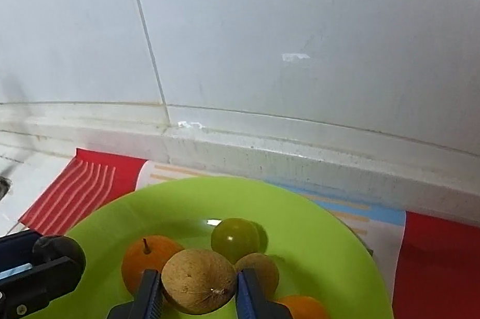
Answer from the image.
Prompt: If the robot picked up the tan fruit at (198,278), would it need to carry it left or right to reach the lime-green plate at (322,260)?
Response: Right

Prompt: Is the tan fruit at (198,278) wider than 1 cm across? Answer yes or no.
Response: Yes

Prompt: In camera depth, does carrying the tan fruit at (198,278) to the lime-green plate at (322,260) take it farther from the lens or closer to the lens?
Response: Farther

